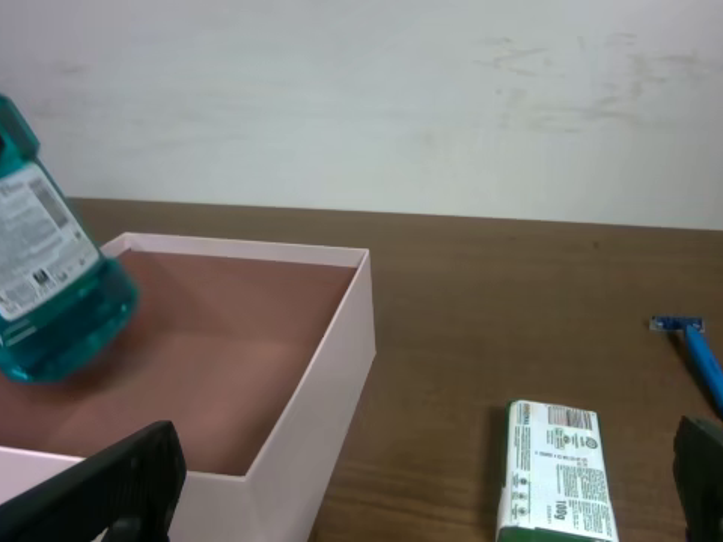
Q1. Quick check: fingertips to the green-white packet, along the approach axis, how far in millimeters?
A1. 121 millimeters

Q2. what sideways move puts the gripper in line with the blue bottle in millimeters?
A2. left 186 millimeters

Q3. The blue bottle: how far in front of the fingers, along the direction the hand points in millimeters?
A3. 137 millimeters

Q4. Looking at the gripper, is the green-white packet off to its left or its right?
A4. right

